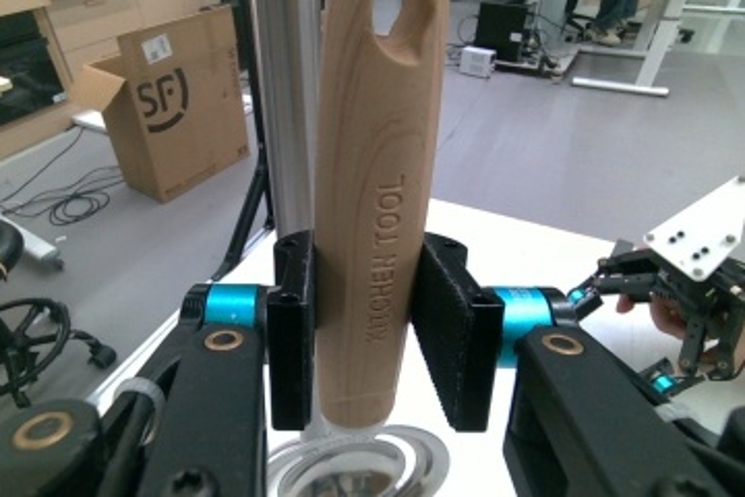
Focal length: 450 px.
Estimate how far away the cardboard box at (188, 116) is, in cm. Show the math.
Physical size ≈ 65.4 cm
Edges: (139, 32), (220, 170)
Size in pixels = √((220 - 139)² + (170 - 32)²) = 160 px
Depth = focal length · physical size / size in pixels = 450 · 65.4 / 160 = 183.9 cm
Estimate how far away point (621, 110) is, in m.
2.469
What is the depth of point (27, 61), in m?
2.189
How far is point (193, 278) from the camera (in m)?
1.489
